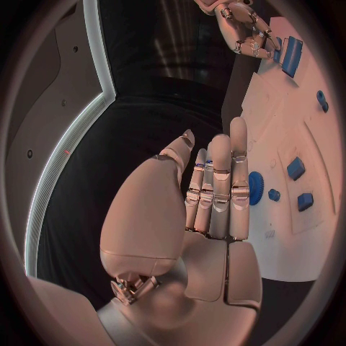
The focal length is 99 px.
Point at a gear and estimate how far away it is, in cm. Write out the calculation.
Location: (255, 189)
Edge pixels: (256, 171), (256, 204)
Apparent size = 204 - 171 = 33 px
Physical size ~ 5.5 cm
Distance from the camera = focal length * physical size / apparent size = 99 * 5.5 / 33 = 16.5 cm
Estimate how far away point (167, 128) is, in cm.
97.2
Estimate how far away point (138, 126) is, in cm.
100.4
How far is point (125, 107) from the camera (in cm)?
118.1
